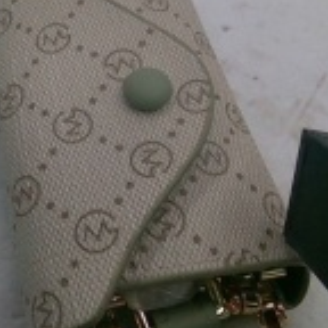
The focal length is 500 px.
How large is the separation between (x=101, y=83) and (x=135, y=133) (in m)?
0.01

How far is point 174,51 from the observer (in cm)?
11.2

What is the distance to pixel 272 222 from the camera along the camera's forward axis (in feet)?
0.35

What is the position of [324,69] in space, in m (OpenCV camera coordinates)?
(0.048, -0.030, 0.168)

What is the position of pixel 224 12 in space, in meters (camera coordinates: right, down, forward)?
(0.019, -0.051, 0.173)

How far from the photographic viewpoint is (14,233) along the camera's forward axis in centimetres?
10.0

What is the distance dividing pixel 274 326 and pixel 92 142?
54 millimetres

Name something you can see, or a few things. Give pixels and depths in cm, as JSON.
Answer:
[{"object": "beige patterned key pouch", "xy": [105, 153], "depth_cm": 10.0}]

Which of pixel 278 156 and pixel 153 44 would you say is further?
pixel 278 156

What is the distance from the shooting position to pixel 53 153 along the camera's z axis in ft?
0.33

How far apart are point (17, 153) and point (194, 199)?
0.04 meters

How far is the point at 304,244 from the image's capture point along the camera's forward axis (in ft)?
0.33

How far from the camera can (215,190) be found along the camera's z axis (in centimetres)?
10.5

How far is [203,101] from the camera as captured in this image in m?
0.11

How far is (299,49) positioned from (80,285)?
0.12 m

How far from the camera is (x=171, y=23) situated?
0.13 m

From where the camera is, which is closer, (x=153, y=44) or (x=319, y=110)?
(x=153, y=44)
